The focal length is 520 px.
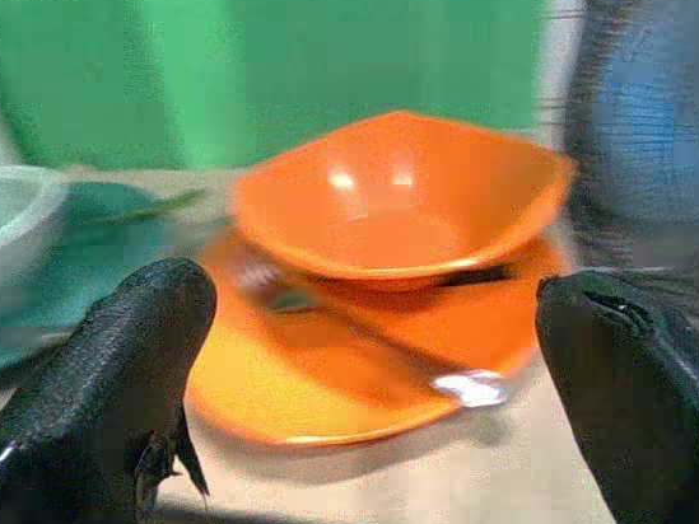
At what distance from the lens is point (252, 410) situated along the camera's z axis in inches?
9.60

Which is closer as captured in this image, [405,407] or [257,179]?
[405,407]

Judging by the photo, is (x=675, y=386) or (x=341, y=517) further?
(x=341, y=517)

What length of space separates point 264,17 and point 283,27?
0.059ft

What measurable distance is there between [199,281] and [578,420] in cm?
7.0

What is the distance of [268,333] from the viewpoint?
11.53 inches

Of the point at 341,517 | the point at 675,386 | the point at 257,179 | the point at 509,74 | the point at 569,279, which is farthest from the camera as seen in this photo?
the point at 509,74

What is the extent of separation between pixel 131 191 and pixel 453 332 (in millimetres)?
289

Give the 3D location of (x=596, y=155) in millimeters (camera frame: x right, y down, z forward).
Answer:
(263, -114, 557)

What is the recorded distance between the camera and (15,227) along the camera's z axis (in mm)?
295

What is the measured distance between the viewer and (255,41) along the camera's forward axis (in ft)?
1.454

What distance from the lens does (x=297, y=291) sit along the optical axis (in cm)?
31.1

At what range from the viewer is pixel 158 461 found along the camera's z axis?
0.074m

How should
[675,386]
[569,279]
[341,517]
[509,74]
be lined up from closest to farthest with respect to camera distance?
[675,386] → [569,279] → [341,517] → [509,74]

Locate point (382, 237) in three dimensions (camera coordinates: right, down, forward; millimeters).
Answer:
(22, -17, 358)

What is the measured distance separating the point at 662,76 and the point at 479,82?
0.644 ft

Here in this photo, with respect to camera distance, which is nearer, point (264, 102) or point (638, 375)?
point (638, 375)

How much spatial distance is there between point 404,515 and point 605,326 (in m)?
0.167

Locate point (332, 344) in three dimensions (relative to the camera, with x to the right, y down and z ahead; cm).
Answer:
(-0.9, 4.4, 28.2)

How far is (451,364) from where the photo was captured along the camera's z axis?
25.5cm

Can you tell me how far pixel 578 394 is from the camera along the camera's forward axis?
0.087 m

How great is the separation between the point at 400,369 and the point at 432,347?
20 mm

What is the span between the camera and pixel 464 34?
415 millimetres
